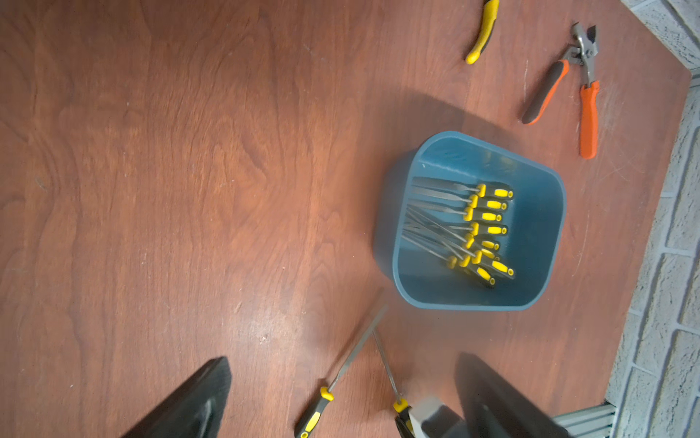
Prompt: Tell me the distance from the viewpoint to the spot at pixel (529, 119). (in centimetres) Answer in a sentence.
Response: The distance from the camera to the spot at pixel (529, 119) is 33.7cm.

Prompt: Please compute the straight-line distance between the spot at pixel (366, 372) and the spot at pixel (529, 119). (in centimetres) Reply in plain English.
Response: Straight-line distance, the spot at pixel (366, 372) to the spot at pixel (529, 119): 38.7cm.

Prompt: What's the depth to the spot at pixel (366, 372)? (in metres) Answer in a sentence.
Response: Seen from the camera, the spot at pixel (366, 372) lies at a depth of 0.316m.

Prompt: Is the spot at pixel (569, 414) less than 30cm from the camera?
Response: no

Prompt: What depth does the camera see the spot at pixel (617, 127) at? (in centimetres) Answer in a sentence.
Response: From the viewpoint of this photo, the spot at pixel (617, 127) is 44.8cm away.

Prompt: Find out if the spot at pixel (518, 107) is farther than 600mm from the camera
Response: no

